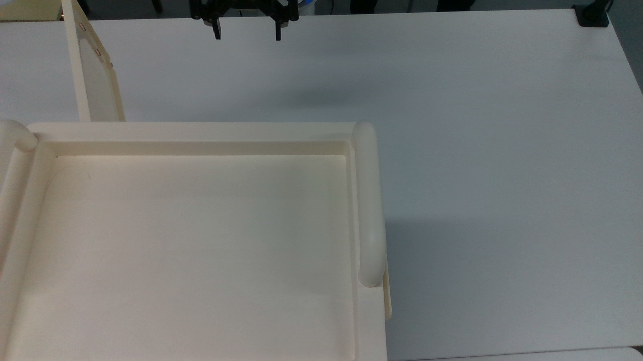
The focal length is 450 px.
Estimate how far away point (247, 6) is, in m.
0.61
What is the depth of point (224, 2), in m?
0.60
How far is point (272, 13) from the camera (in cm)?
61.9
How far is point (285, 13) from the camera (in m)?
0.64
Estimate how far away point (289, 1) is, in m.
0.61
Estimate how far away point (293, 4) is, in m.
0.61
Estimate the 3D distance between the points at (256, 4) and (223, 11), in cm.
5.0
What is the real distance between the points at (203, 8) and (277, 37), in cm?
11.3
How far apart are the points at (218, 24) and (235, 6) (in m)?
0.06
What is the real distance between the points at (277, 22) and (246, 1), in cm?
5.9
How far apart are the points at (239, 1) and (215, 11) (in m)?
0.04
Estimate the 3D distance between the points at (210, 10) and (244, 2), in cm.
5.2
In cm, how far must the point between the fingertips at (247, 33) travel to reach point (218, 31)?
4.4
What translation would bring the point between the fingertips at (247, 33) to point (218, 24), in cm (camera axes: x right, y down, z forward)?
-4.0, -0.8, -1.7
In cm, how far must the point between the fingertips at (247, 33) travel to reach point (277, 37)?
4.6
